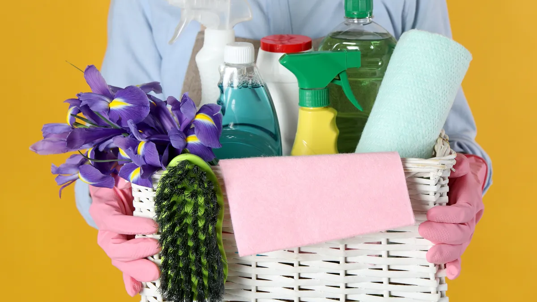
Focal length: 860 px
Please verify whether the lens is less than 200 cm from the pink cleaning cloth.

yep

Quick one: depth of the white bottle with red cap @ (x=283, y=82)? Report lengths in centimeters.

It's about 105.9 cm away.

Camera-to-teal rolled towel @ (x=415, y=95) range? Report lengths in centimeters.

The camera is 96.5 cm from the teal rolled towel @ (x=415, y=95).

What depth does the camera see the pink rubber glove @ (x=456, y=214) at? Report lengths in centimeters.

96.7 cm, roughly.

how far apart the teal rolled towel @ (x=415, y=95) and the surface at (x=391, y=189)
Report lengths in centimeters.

They're about 12.0 cm apart.

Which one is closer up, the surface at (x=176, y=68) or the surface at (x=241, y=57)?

The surface at (x=241, y=57) is the nearer one.

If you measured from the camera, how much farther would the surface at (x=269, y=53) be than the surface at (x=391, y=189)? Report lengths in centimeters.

Around 14.1 cm deeper.

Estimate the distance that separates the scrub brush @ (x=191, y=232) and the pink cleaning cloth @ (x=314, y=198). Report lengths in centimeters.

~13.4 cm

